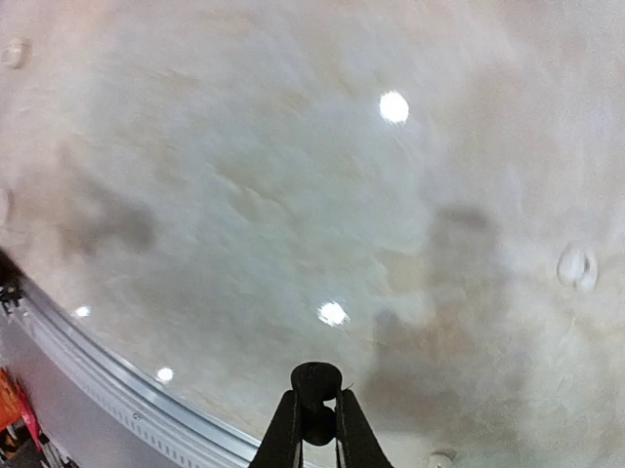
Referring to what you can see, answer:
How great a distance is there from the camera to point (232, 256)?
0.223 metres

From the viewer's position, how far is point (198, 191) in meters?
0.223

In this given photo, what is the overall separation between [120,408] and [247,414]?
0.207 meters

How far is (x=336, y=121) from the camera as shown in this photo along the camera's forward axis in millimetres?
184

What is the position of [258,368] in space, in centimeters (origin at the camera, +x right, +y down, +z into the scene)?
(-4.2, 10.2, 23.4)

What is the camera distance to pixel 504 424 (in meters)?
0.180

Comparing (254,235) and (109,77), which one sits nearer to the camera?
(254,235)

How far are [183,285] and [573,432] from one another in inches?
12.71

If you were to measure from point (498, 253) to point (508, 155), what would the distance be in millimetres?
55

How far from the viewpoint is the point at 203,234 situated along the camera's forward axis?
228 mm

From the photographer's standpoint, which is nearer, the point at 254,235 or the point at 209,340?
the point at 254,235

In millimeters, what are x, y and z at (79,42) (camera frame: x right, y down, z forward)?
(-245, -199, 248)

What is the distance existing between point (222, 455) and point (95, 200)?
0.280 meters

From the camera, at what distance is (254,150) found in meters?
0.204

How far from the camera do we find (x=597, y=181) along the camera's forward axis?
13.9 cm

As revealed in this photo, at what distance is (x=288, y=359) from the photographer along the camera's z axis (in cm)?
22.3

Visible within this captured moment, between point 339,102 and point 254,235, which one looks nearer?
point 339,102

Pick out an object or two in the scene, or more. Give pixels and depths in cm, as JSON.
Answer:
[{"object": "black earbud", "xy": [315, 378], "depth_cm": 9.6}]
